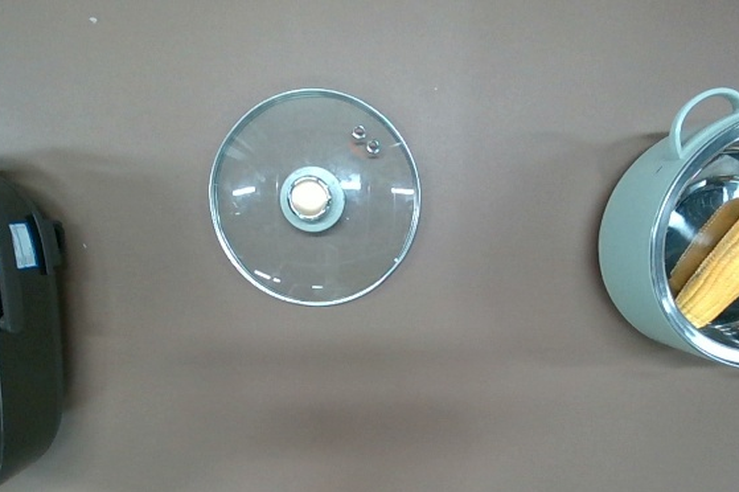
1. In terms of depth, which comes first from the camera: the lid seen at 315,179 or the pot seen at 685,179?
The pot
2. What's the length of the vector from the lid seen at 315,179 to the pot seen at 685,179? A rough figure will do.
Approximately 35 centimeters
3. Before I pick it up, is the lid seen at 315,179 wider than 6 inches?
Yes
